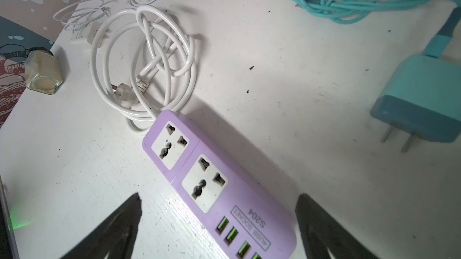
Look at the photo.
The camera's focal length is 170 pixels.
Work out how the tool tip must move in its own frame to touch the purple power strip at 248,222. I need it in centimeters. 2.2 centimeters to the right, 4.7 centimeters down and 1.8 centimeters forward
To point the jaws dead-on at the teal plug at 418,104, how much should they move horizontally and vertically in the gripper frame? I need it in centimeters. 13.3 centimeters to the right and 3.8 centimeters up
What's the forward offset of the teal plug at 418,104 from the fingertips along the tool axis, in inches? 1.6 inches
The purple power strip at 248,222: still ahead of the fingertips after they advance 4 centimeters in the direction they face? no
